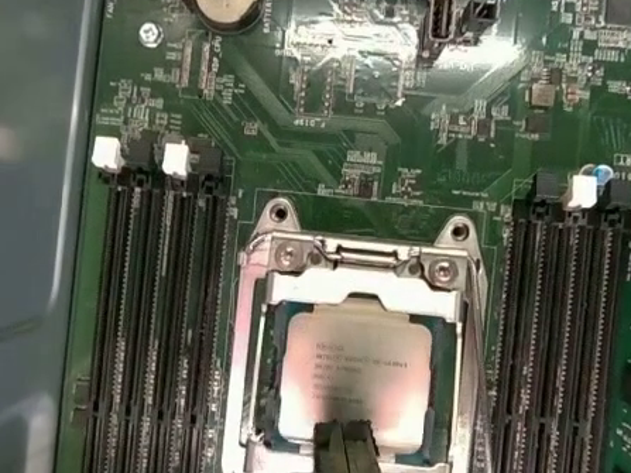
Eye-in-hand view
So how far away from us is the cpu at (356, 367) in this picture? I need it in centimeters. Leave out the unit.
16.7

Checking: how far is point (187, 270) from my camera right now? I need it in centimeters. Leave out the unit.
17.3

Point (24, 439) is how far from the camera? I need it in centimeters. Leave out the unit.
16.8

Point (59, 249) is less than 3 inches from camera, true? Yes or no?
No

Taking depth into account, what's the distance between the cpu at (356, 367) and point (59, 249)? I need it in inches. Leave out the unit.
3.8

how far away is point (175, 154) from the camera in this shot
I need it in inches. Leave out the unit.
6.2

